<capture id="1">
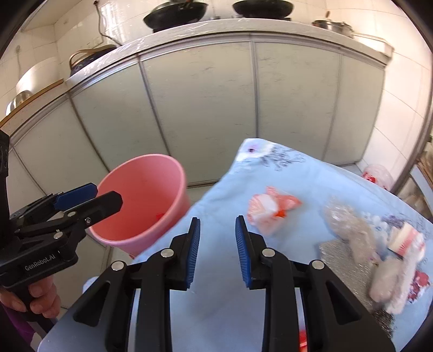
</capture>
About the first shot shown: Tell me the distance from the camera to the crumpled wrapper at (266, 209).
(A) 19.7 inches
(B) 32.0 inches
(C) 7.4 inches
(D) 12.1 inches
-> C
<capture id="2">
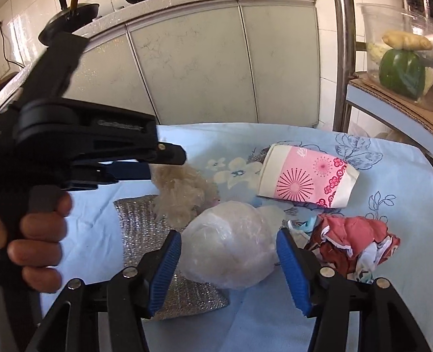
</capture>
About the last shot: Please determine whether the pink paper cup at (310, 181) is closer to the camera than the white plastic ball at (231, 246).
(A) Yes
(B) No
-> B
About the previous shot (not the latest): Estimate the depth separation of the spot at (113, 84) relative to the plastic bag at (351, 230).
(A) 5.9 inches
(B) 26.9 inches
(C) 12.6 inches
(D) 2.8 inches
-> C
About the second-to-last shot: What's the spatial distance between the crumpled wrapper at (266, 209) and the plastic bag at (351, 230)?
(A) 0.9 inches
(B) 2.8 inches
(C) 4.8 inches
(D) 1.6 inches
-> C
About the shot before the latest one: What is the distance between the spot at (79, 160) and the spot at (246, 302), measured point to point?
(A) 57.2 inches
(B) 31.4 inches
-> B
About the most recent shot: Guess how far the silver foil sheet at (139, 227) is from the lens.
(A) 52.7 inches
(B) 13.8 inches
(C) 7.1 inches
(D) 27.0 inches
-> C
